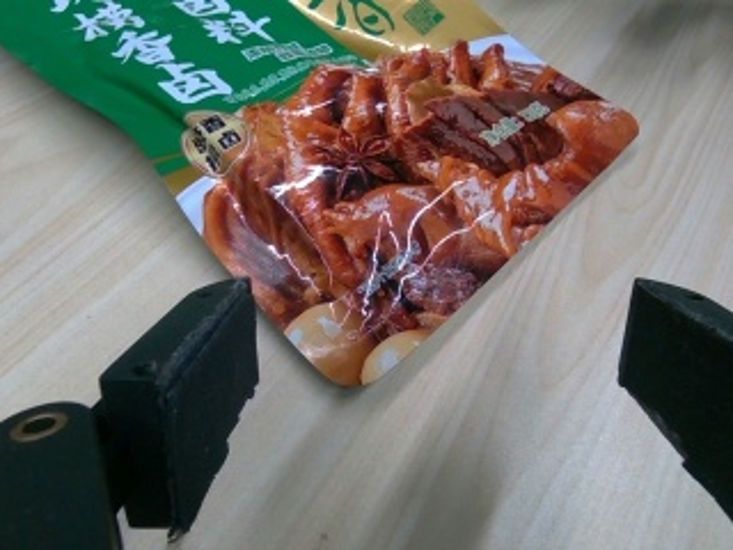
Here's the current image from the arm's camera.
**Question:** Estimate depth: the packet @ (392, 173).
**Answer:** approx. 6.4 inches

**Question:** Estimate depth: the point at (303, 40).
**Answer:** approx. 7.9 inches

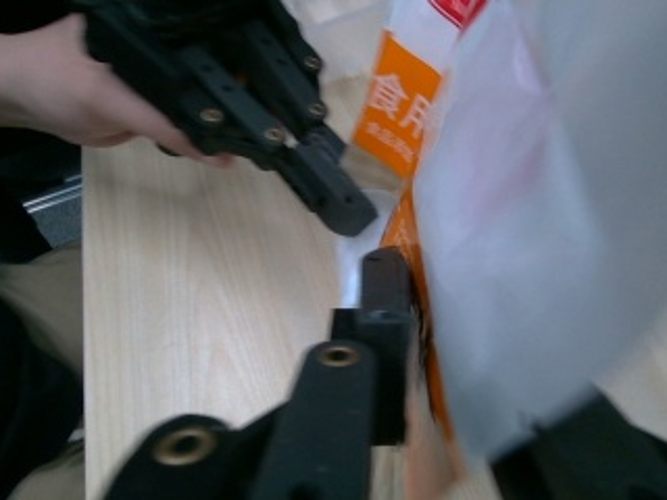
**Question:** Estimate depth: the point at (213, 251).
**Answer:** approx. 10.7 inches

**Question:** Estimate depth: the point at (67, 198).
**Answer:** approx. 49.9 inches

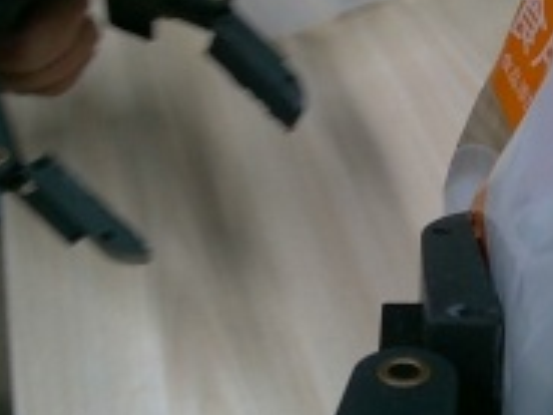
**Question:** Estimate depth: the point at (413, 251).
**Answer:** approx. 10.0 inches

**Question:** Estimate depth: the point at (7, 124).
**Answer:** approx. 8.0 inches

